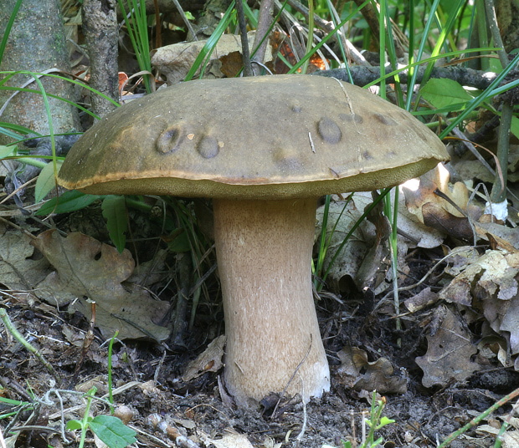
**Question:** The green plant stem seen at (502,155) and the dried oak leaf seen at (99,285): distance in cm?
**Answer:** Looks like 20.2 cm.

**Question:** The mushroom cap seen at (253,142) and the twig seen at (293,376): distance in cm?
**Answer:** Looks like 10.6 cm.

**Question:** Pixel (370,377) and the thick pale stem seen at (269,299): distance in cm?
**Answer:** Looks like 5.5 cm.

